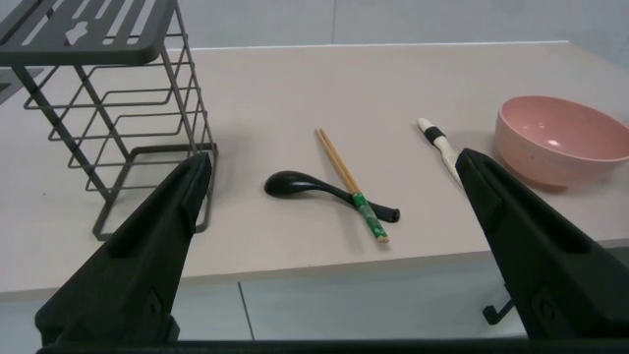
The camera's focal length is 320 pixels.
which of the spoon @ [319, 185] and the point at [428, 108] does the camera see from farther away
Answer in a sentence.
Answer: In terms of distance to the camera, between the spoon @ [319, 185] and the point at [428, 108] the larger belongs to the point at [428, 108].
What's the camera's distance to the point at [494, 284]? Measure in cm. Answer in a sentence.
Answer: As far as I can tell, the point at [494, 284] is 43.1 cm from the camera.
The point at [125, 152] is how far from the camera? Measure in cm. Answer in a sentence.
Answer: The z-distance from the camera to the point at [125, 152] is 42.6 cm.
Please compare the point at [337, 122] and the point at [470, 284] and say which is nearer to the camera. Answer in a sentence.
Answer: Between the point at [337, 122] and the point at [470, 284], the lens is nearest to the point at [470, 284].
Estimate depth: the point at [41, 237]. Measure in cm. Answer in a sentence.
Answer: From where the picture was taken, the point at [41, 237] is about 34.9 cm away.
